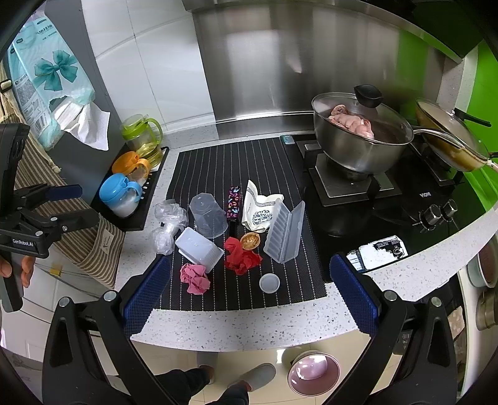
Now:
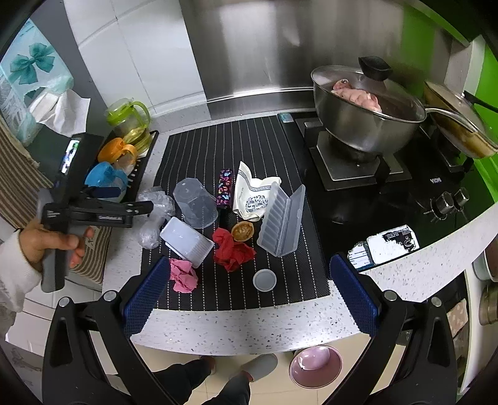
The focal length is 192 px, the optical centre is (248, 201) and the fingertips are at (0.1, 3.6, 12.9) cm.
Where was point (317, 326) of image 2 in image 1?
[316, 323]
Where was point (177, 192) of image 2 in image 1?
[193, 205]
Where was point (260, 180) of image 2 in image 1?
[265, 196]
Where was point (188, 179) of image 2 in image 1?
[203, 194]
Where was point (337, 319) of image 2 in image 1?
[334, 317]
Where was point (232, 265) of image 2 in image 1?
[242, 270]
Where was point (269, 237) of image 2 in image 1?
[274, 246]
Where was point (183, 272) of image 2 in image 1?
[198, 275]
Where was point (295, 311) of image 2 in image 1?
[296, 310]
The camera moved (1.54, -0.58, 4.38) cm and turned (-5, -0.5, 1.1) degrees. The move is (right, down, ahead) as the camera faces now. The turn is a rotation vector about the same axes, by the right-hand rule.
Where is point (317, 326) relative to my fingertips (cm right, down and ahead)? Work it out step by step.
Match in image 1: (316, 323)
Lens distortion: noticeable, but triangulation still works here
Corrected for the turn = (316, 323) rotated by (5, 0.5, -1.1) degrees = (317, 300)
Shift in y = 300 - 326 = -26 px
Pixels from centre = 300 - 201 = 99 px
Depth = (focal length · move down - pixels from centre · move ahead) / shift = (192 · (-0.58) - 99 · 4.38) / (-26) = (-111.36 - 433.62) / (-26) = -544.98 / (-26) = 21.0 cm
Right of the camera ≈ 9.4 cm
Down from the camera ≈ 16.9 cm
From the fingertips = (right, down, depth) - fingertips = (9.4, 16.9, 21.0) - (0.1, 3.6, 12.9) = (9.3, 13.3, 8.1) cm
Would the fingertips close on that exact spot? no
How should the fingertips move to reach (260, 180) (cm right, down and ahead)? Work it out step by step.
Match in image 1: (265, 196)
Lens distortion: small
Corrected for the turn = (265, 196) rotated by (5, 0.5, -1.1) degrees = (267, 179)
Shift in x = 267 - 260 = 7 px, too small to triangulate
Depth by eye ≈ 34.3 cm
Right of the camera ≈ 2.2 cm
Down from the camera ≈ -3.9 cm
From the fingertips = (right, down, depth) - fingertips = (2.2, -3.9, 34.3) - (0.1, 3.6, 12.9) = (2.1, -7.5, 21.4) cm
Would the fingertips close on that exact spot? no
